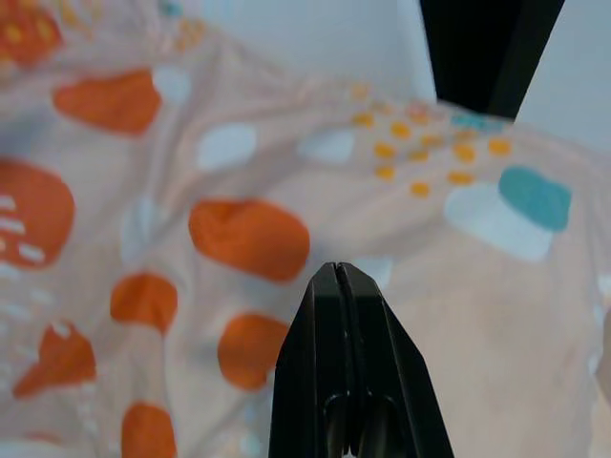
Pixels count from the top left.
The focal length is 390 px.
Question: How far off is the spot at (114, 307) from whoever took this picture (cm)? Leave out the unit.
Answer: 20.0

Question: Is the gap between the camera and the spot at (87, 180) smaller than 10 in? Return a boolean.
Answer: True

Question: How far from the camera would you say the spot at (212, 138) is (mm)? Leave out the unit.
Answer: 219

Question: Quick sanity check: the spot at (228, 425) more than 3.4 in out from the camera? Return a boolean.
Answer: True

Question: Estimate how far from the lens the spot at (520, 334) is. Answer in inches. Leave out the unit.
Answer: 6.2

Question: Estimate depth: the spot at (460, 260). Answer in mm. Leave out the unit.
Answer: 170

